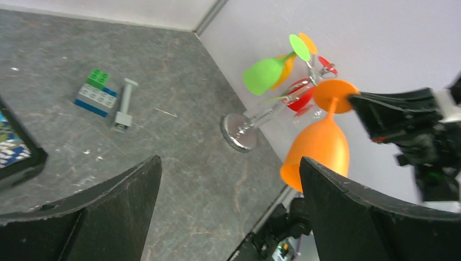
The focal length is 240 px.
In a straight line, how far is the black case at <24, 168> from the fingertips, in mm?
346 millimetres.
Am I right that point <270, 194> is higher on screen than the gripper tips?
No.
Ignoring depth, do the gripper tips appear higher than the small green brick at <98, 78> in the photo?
No.
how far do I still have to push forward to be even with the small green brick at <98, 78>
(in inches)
12.2 inches.
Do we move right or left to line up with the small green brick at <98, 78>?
Left.
